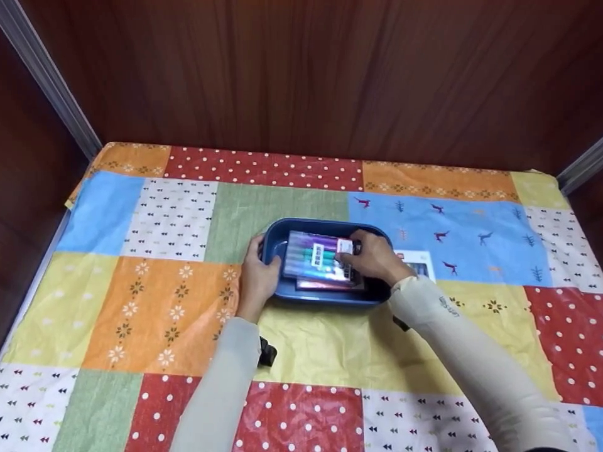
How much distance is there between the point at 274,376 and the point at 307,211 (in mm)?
346

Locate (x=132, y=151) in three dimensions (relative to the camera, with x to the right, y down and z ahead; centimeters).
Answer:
(-41.3, -18.3, 78.0)

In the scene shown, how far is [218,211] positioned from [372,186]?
0.366 meters

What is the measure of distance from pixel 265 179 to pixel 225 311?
1.073 ft

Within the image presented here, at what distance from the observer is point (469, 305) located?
669 millimetres

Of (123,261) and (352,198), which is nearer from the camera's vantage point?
(123,261)

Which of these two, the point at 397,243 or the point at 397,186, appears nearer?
the point at 397,243

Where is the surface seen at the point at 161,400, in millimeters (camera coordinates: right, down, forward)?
(-230, 286, 524)

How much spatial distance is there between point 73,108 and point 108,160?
12.7 cm

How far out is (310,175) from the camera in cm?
80.1

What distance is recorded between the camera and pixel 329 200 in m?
0.767

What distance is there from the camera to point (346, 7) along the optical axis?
1.760ft

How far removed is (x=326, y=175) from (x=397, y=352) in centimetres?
41.8

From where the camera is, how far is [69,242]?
0.642 m

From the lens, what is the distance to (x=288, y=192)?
769mm

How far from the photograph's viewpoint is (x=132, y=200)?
710mm

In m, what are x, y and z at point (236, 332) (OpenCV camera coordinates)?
(-0.099, 0.161, 0.495)

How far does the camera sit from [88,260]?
2.065 feet

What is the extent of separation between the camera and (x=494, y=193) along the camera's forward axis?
81.2cm

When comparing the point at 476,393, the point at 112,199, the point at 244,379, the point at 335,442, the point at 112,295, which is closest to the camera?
the point at 476,393

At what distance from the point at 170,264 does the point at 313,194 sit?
35.1 cm

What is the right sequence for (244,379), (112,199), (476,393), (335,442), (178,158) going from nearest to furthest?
(476,393) < (244,379) < (335,442) < (112,199) < (178,158)
